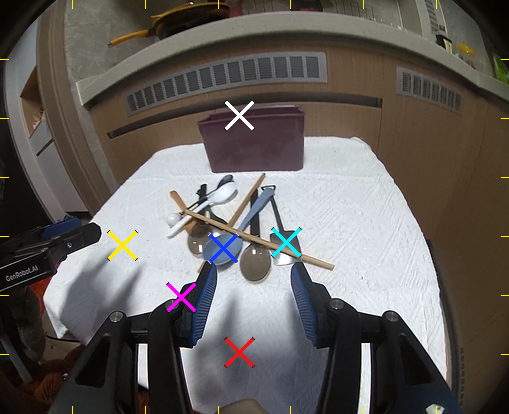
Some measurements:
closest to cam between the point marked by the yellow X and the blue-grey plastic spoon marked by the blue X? The blue-grey plastic spoon marked by the blue X
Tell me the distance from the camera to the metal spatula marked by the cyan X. Roughly 0.218 m
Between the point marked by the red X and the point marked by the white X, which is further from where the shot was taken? The point marked by the white X
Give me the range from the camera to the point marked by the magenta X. Roughly 0.082 m
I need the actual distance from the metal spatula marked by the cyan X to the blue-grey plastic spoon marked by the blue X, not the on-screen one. Roughly 0.071 m
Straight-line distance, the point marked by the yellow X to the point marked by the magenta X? Roughly 0.240 m
